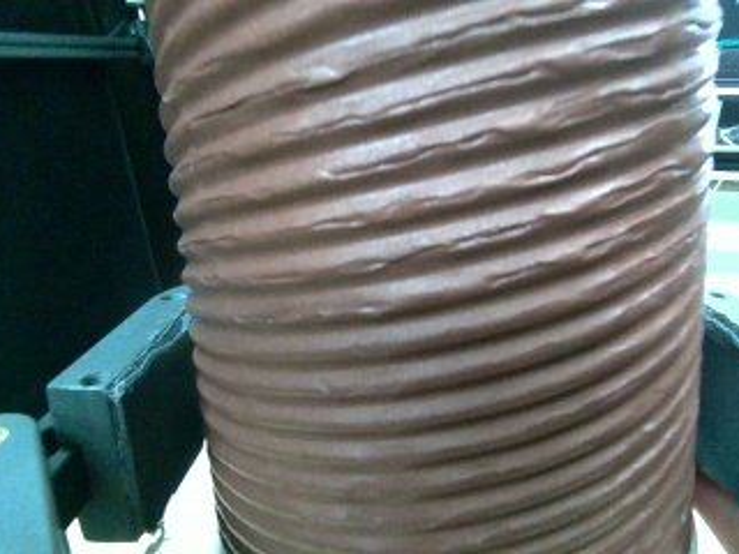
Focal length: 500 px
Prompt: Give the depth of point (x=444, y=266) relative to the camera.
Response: Approximately 5.0cm.

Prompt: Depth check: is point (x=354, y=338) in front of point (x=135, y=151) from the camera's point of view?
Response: Yes.

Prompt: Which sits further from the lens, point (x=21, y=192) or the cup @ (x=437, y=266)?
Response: Point (x=21, y=192).

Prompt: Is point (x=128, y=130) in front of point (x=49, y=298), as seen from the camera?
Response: No.

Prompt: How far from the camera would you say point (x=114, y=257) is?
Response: Approximately 112.1cm.

